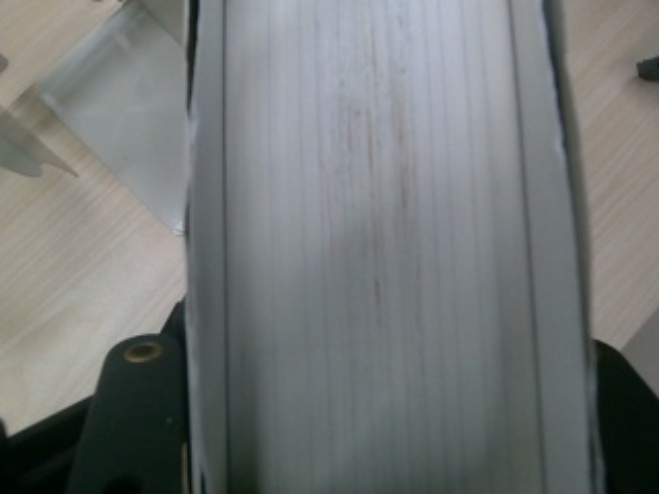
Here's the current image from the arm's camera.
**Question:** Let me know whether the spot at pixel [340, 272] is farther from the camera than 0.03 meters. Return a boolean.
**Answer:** true

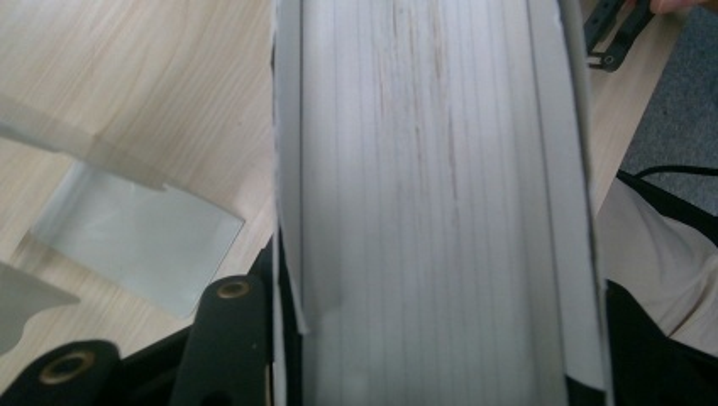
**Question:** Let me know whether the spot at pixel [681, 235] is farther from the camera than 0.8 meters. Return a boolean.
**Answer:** false

